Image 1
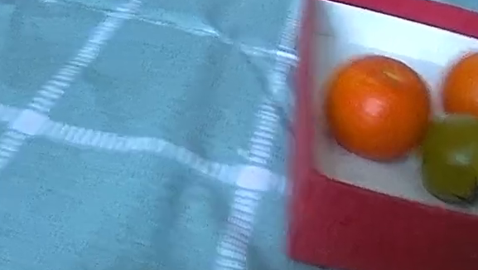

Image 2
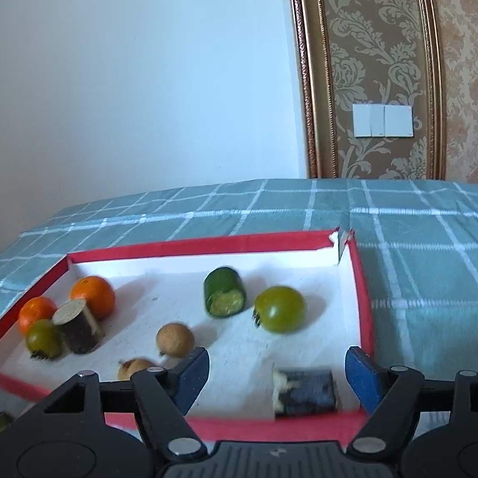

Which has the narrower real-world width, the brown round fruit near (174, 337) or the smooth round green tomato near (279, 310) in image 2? The brown round fruit.
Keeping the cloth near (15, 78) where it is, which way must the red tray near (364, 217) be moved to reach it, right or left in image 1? Left.
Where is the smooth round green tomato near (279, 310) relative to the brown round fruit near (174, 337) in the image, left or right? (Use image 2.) Right.
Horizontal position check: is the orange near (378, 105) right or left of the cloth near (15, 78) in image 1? Right.
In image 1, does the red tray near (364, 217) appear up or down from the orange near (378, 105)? Down.
